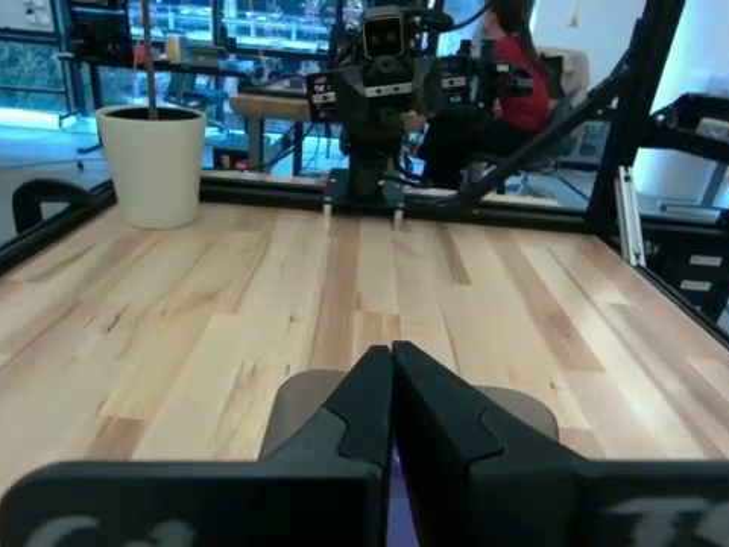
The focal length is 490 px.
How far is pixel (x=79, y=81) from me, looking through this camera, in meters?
4.096 m
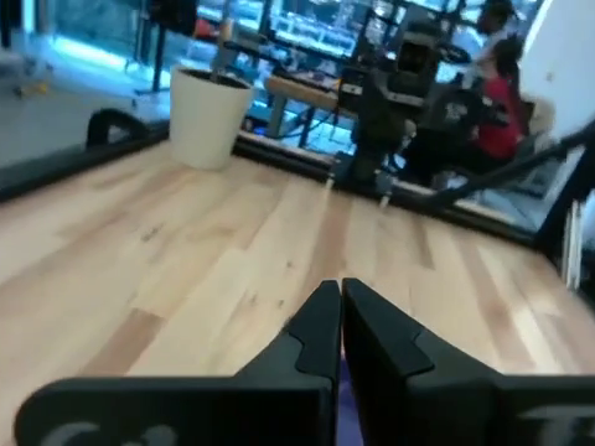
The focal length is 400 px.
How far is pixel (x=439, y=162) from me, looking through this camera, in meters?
2.333 m
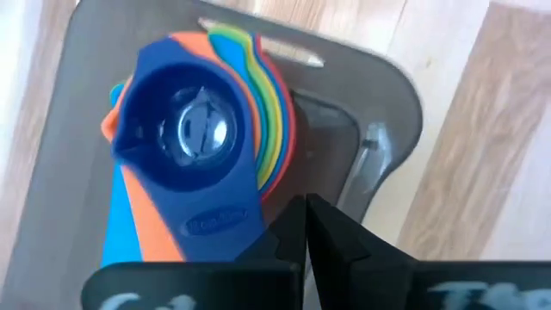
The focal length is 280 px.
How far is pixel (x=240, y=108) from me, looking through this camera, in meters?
0.108 m
